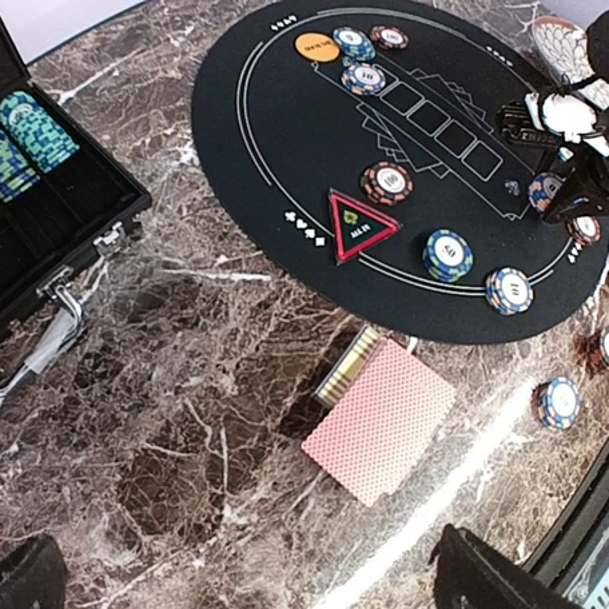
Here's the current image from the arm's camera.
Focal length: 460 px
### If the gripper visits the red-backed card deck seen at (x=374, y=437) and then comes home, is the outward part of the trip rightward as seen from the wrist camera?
yes

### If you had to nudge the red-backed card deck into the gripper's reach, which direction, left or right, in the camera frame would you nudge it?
left

